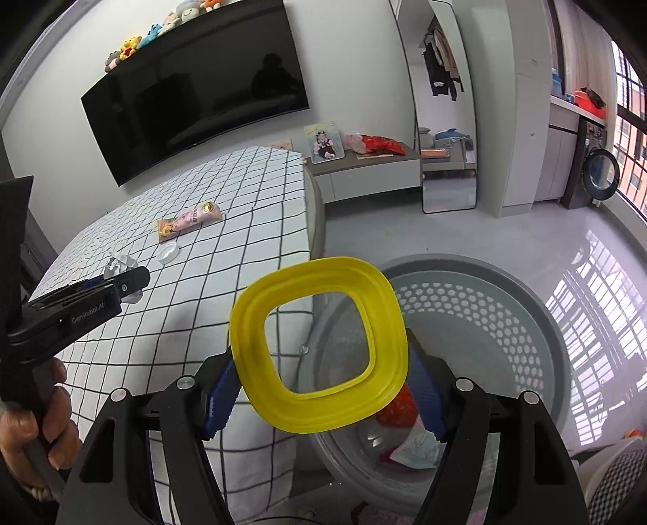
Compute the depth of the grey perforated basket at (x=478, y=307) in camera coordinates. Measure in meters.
~0.266 meters
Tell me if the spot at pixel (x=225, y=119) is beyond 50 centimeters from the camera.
yes
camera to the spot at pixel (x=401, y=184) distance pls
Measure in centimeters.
~133.7 centimeters
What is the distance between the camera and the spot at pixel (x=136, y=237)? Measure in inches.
~16.2 inches
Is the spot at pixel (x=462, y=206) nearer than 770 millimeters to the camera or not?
no
